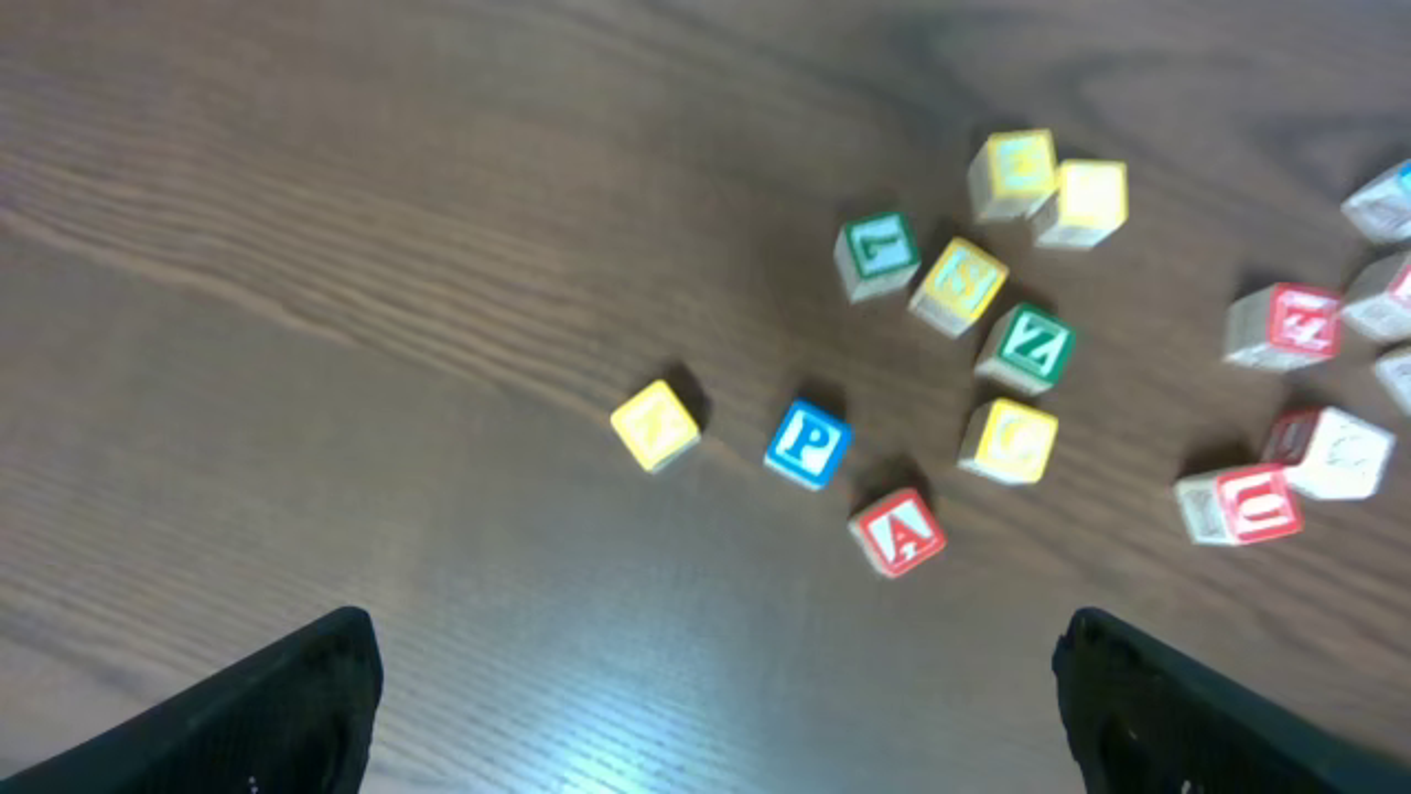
(1) Depth of the yellow cube @ (653, 422) from the viewer, in millimetres?
Solution: Roughly 327 mm
(2) Estimate the yellow cube @ (653, 422)'s real width, not how big it looks in the image. (Unit: millimetres)
Solution: Roughly 31 mm
(3) What's the actual width across the green cube @ (1030, 340), in millimetres?
Solution: Roughly 36 mm
(4) how far away is the green cube @ (1030, 340) from the camera in this shot
(Unit: millimetres)
Solution: Roughly 326 mm
